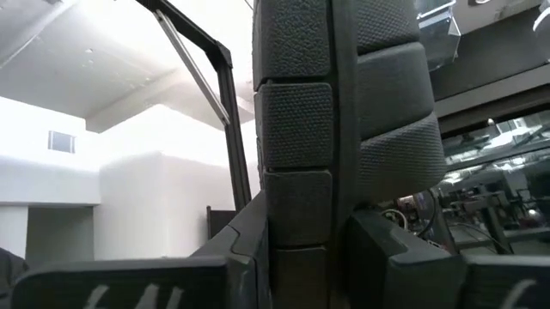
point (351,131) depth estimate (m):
0.081
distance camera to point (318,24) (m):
0.077
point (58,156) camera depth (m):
2.871
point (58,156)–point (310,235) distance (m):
3.631
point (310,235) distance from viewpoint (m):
0.083
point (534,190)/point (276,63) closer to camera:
point (276,63)
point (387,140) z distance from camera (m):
0.084
